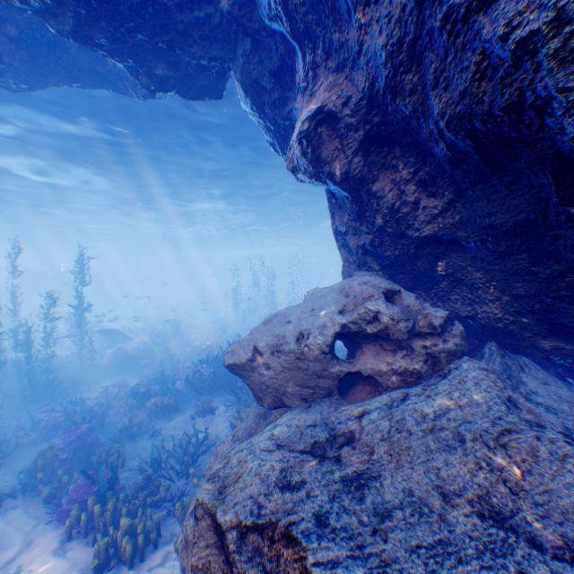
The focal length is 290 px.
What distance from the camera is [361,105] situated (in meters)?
3.78

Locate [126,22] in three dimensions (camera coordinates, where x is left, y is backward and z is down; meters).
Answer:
(2.70, -4.81, -4.43)

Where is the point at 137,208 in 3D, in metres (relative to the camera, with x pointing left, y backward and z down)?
(13.35, -25.66, -7.02)

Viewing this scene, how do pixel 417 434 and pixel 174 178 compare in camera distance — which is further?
pixel 174 178

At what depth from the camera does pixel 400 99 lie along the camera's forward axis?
315 centimetres

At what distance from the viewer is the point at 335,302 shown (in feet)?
16.8

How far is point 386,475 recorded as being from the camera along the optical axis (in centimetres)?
297

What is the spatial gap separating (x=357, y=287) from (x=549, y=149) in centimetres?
320

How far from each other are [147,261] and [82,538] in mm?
75068

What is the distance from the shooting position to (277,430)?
391 centimetres

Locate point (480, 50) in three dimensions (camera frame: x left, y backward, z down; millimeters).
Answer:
(-1369, -2033, -1674)

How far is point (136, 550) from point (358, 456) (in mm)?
6184

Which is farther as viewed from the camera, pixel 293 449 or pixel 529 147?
pixel 293 449

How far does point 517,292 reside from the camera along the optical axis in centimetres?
363

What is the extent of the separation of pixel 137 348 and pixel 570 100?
23.0 m

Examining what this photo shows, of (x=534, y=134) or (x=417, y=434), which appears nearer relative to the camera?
(x=534, y=134)

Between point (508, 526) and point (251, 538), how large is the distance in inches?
86.7

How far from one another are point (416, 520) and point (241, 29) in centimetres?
712

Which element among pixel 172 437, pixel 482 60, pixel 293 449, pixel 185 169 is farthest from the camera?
pixel 185 169

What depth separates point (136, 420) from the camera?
1139cm

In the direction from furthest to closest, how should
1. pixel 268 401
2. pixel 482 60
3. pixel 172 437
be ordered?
pixel 172 437
pixel 268 401
pixel 482 60

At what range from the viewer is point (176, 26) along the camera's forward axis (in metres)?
5.04

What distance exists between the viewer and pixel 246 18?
15.5ft
